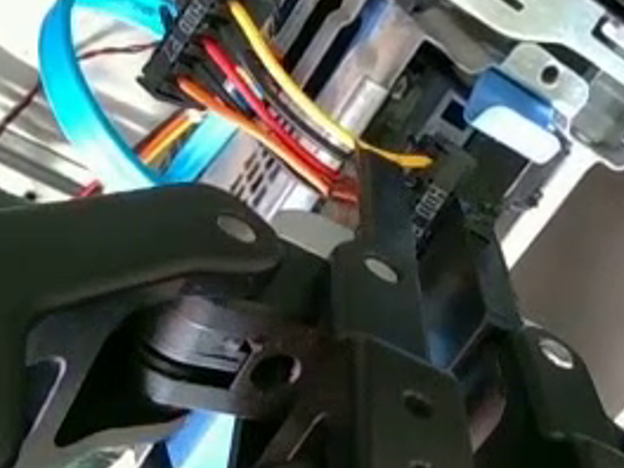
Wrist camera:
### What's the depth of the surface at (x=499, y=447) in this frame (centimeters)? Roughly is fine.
11cm

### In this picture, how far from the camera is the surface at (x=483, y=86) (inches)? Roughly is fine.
6in

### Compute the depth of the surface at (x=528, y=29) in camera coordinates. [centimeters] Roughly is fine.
15cm

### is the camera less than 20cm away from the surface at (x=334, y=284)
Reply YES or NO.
YES

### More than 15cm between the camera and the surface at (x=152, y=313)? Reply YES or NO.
NO

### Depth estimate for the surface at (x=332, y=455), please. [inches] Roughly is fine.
3in

